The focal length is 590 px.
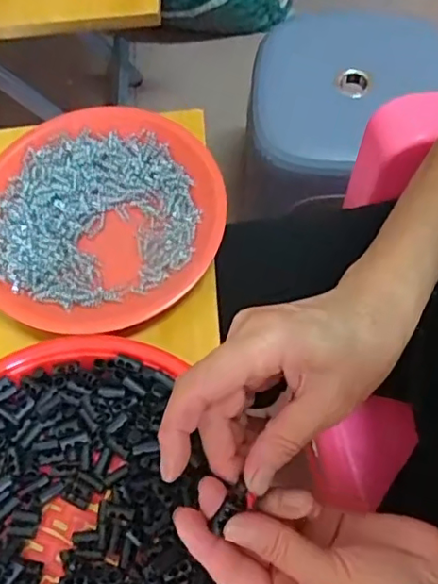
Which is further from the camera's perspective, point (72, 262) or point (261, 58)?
point (261, 58)

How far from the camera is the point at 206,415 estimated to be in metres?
0.287

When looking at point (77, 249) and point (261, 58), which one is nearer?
point (77, 249)

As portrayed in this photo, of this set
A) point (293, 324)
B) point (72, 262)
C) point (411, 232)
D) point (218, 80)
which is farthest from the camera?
point (218, 80)

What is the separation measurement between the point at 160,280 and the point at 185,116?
0.170 meters

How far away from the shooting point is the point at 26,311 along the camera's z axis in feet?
1.389

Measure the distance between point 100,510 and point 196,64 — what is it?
42.24 inches

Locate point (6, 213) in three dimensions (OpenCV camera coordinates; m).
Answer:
(-0.166, -0.059, 0.463)

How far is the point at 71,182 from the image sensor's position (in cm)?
47.5

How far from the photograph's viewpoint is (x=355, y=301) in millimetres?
294

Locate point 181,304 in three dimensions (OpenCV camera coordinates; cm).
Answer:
(-2.8, 1.1, 44.0)

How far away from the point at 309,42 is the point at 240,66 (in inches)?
19.81

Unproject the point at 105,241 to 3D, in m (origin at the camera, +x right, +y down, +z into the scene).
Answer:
(-0.090, -0.038, 0.466)

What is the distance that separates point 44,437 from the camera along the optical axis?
0.399 m

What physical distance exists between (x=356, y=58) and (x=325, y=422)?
2.306 ft

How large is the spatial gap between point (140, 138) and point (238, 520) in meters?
0.322

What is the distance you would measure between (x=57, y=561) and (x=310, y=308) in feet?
0.781

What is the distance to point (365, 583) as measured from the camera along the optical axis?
267 millimetres

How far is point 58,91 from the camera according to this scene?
119.7cm

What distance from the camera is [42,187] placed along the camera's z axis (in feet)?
1.536

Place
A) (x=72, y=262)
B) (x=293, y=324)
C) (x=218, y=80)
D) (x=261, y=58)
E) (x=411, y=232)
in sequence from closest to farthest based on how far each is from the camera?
(x=293, y=324) < (x=411, y=232) < (x=72, y=262) < (x=261, y=58) < (x=218, y=80)

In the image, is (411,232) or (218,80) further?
(218,80)

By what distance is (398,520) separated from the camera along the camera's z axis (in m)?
0.302
